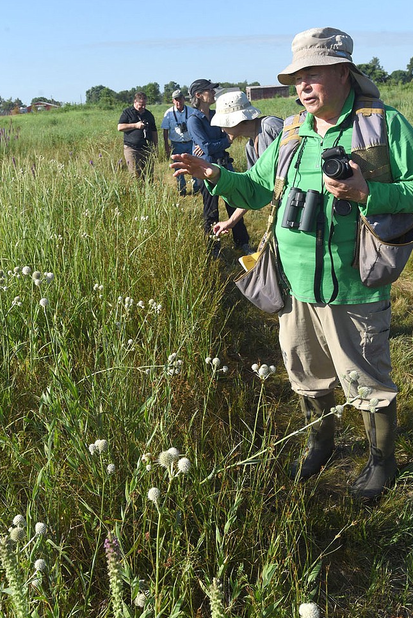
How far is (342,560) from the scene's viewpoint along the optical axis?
2.22m

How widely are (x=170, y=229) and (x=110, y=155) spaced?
638cm

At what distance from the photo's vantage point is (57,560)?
1.50 metres

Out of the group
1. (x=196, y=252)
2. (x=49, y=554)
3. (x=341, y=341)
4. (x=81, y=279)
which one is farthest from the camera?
(x=196, y=252)

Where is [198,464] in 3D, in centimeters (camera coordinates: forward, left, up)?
(207, 3, -61)

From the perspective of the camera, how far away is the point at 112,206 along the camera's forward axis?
193 inches

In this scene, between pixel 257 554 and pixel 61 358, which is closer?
pixel 257 554

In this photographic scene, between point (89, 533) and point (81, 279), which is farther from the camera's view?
point (81, 279)

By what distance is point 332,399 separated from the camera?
2781 mm

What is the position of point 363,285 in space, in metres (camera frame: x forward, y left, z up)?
(2.30, -0.70, 0.11)

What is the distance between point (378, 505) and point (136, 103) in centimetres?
766

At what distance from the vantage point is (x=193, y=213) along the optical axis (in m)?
5.16

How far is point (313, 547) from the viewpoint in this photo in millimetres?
2191

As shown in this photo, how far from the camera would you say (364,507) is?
248 centimetres

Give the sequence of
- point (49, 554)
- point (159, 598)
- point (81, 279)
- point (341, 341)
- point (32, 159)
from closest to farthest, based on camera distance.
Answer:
point (159, 598), point (49, 554), point (341, 341), point (81, 279), point (32, 159)

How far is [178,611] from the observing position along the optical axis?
144cm

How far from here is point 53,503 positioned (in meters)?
1.81

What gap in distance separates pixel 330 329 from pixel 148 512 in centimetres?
114

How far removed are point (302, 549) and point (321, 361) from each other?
886 millimetres

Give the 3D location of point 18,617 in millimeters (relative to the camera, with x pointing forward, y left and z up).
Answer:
(1092, 392, -640)

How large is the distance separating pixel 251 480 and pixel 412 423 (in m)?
1.43

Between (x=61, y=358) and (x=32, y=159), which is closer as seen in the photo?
(x=61, y=358)

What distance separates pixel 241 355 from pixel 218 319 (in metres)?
0.32
